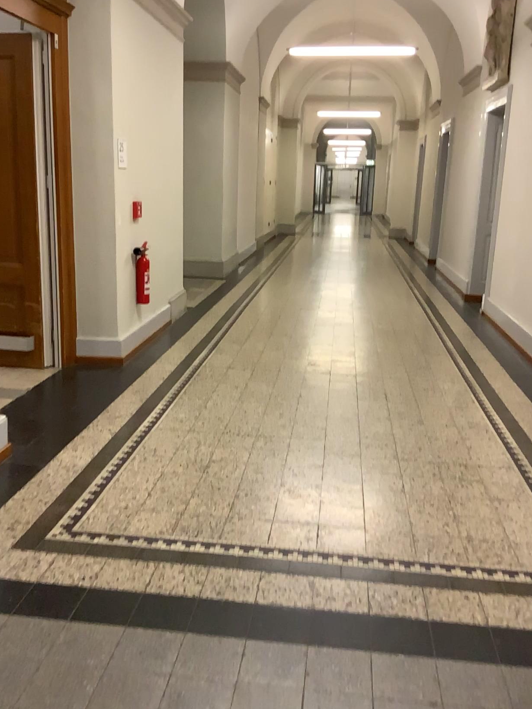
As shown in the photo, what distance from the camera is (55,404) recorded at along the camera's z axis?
4440mm

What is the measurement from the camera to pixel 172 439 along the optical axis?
3929 mm

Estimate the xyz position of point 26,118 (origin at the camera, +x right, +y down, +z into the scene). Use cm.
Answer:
(-172, -170, 488)

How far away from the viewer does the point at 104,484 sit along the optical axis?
3.35 metres

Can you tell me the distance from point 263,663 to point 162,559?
0.70m

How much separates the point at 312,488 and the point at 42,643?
1.51m

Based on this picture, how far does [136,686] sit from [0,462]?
184cm

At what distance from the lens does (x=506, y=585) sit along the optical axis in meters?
2.63

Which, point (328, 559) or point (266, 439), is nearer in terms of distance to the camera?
point (328, 559)

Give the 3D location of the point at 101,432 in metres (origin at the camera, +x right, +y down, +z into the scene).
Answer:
(-0.95, 0.45, 3.99)

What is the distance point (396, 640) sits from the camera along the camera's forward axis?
2.30 m

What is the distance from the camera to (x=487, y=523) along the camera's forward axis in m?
3.11

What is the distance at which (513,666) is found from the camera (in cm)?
220

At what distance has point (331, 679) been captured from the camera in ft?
6.98

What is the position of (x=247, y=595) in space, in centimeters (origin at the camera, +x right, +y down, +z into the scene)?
(-7, 86, 252)

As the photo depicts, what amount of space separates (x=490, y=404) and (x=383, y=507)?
1817mm

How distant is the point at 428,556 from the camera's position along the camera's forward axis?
282 centimetres

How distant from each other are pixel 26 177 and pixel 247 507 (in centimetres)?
311

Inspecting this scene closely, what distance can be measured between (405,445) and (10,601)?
7.53 ft
